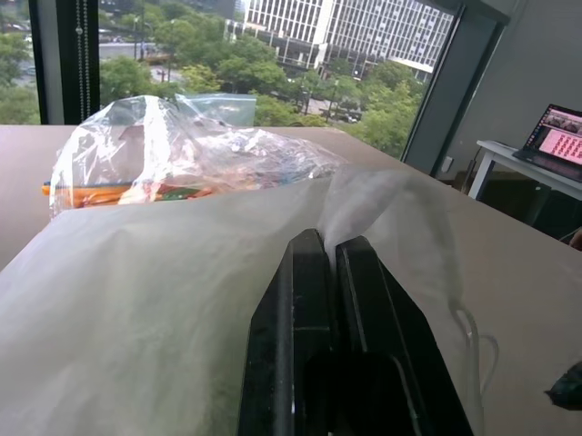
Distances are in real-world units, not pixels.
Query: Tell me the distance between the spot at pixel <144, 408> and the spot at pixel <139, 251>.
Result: About 4.3 centimetres.
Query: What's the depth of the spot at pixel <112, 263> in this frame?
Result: About 9.6 centimetres.
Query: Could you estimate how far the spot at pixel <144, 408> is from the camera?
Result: About 6.8 centimetres.
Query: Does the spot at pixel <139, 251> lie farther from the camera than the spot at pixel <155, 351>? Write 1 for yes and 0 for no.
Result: 1
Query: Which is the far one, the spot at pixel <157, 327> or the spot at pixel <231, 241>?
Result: The spot at pixel <231, 241>.
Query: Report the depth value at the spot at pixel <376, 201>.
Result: About 9.8 centimetres.
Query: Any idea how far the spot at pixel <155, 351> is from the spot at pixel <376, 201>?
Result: About 6.5 centimetres.
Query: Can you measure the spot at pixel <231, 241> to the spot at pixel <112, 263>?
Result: About 3.2 centimetres.
